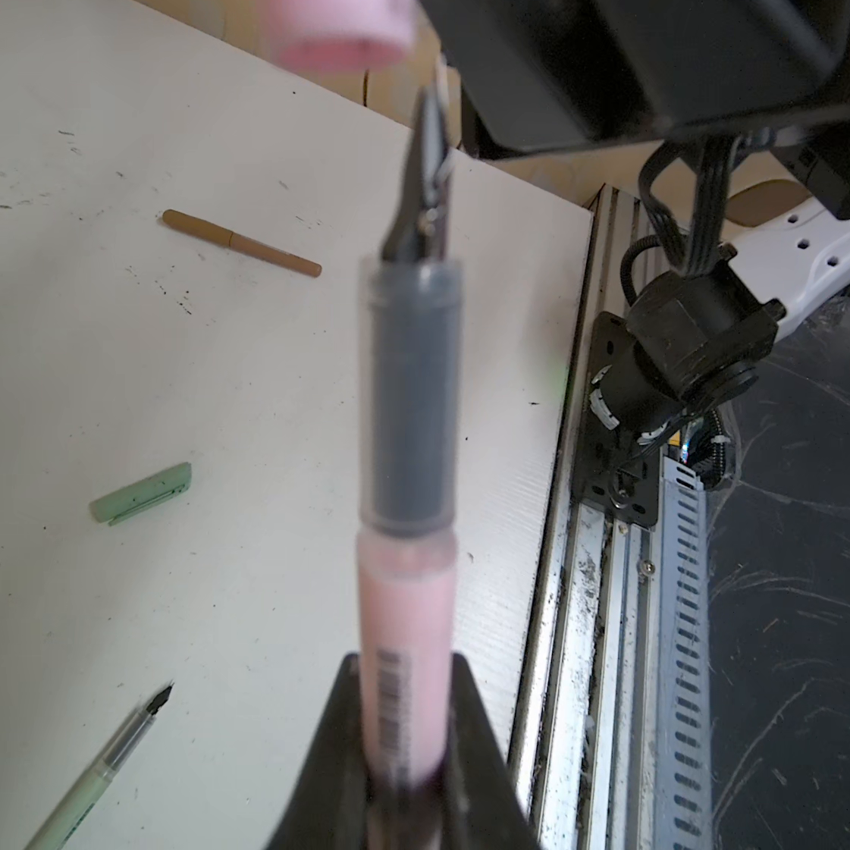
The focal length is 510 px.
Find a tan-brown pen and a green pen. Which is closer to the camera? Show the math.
Tan-brown pen: at (191, 226), depth ≈ 43.5 cm
Green pen: at (75, 807), depth ≈ 24.7 cm
Comparison: 24.7 < 43.5
Closer: green pen
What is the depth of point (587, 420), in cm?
42.9
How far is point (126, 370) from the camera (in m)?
0.366
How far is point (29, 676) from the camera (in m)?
0.270
